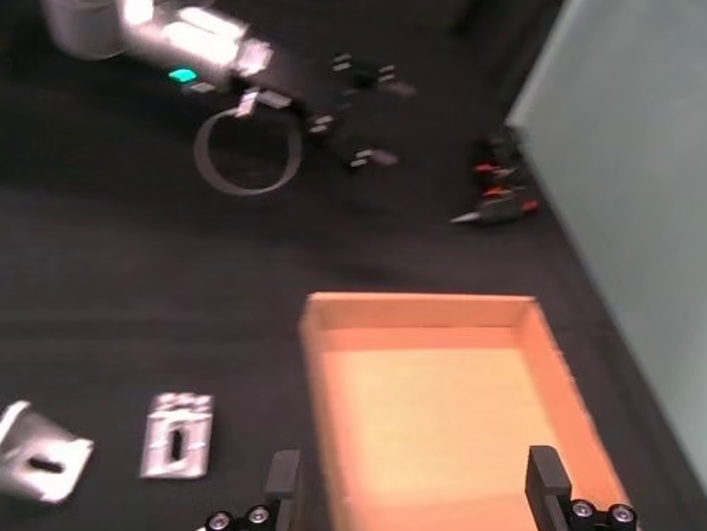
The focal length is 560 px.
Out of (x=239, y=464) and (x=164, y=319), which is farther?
(x=164, y=319)

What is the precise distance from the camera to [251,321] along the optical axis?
17.26 inches

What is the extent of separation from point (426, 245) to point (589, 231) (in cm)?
56.2

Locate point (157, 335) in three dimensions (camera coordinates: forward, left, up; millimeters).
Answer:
(407, 141, -50)

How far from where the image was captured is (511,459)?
1.394 feet

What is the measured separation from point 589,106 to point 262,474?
0.917 metres

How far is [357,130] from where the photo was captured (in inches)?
25.29

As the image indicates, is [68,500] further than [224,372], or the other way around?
[224,372]

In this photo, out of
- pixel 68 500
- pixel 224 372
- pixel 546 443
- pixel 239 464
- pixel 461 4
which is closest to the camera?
pixel 68 500

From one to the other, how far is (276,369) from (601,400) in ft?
0.946

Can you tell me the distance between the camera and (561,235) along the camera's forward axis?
628 millimetres

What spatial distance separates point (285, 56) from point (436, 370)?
0.288m

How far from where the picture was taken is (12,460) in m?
0.318

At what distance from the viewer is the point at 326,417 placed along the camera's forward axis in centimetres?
37.9

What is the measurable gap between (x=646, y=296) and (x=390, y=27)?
0.572 metres

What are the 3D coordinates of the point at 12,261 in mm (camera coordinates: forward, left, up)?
(412, 248, 3)

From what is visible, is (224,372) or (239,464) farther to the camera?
(224,372)

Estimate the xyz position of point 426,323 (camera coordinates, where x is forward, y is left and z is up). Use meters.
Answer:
(0.479, -0.062, -0.050)

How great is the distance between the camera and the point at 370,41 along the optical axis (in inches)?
31.16

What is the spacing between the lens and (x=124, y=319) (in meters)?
0.408

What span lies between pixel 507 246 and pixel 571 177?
54.2 centimetres

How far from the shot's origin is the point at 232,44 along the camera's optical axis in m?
0.436

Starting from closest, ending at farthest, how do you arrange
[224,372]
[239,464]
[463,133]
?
[239,464] < [224,372] < [463,133]
